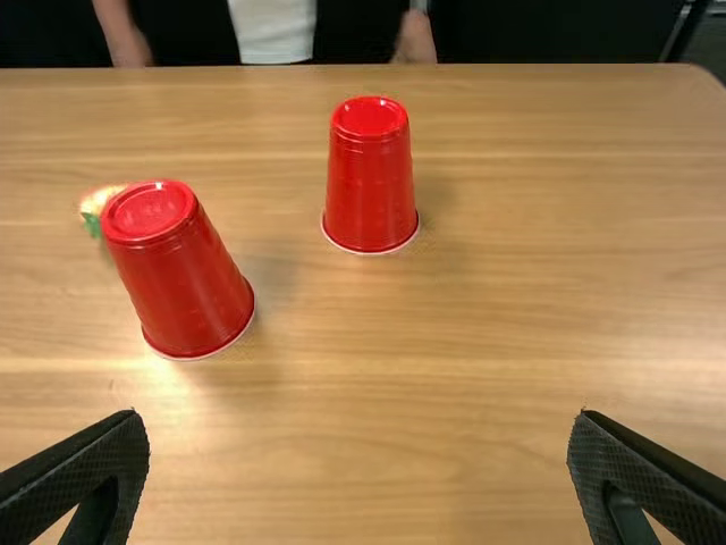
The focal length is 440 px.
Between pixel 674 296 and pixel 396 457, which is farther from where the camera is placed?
pixel 674 296

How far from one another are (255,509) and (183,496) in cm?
4.9

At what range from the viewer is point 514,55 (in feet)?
2.997

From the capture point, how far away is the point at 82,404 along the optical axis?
324mm

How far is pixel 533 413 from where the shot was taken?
0.311 m

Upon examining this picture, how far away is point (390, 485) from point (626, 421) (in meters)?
0.172

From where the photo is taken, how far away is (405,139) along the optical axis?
0.360 meters

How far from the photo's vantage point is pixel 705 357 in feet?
1.099

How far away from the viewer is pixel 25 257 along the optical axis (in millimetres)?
425

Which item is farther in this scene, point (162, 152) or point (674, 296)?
point (162, 152)

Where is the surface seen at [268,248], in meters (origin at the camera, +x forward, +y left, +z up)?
(0.422, 0.084, 0.025)

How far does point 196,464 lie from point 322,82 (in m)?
0.525

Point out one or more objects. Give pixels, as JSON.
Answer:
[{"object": "strawberry", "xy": [94, 208]}]

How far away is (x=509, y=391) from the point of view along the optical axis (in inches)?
12.69

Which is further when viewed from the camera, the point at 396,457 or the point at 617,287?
the point at 617,287

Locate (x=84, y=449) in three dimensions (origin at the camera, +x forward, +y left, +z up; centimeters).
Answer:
(7.5, 4.7, -3.0)

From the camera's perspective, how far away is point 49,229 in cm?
44.8

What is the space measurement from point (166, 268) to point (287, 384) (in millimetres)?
121
